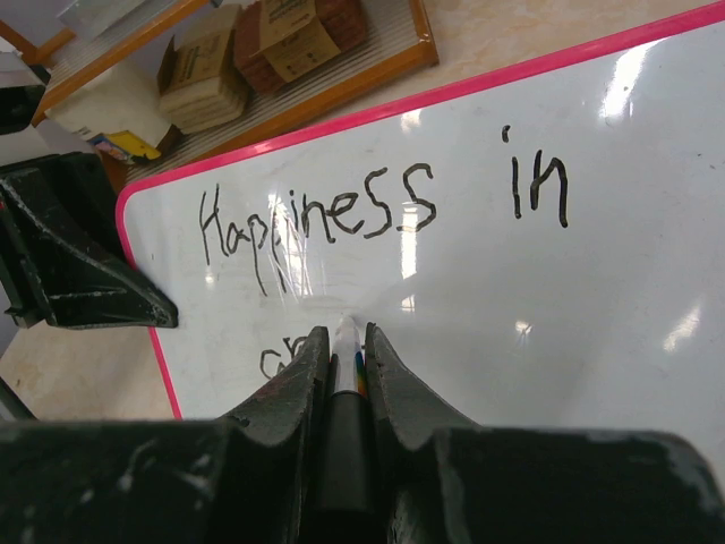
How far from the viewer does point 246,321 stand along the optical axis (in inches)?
10.12

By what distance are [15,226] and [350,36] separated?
1.230 ft

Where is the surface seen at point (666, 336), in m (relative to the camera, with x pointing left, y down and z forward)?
(-0.115, 0.023, 0.165)

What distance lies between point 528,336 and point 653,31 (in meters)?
0.118

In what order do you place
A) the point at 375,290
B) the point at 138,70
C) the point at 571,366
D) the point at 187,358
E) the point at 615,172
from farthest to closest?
the point at 138,70
the point at 187,358
the point at 375,290
the point at 571,366
the point at 615,172

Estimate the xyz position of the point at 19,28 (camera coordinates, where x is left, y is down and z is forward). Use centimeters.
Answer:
(43.1, -31.1, 55.4)

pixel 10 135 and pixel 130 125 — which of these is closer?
pixel 10 135

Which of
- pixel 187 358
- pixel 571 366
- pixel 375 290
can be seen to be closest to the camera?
pixel 571 366

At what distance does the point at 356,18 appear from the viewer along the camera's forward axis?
471mm

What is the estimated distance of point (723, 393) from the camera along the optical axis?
162 mm

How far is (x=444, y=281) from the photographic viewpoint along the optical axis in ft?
0.652

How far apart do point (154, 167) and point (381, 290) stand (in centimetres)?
51.8

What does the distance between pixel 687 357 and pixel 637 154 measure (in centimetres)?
7.8

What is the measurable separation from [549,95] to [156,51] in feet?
1.837

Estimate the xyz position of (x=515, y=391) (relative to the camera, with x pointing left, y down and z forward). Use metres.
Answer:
(-0.068, 0.051, 0.196)

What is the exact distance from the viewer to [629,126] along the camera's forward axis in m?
0.155

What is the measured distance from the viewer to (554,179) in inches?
6.69

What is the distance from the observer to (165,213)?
265 millimetres

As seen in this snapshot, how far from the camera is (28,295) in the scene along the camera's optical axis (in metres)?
0.276

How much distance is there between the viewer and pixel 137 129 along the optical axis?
0.556 meters

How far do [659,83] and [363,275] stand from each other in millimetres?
138

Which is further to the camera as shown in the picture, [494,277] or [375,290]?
[375,290]
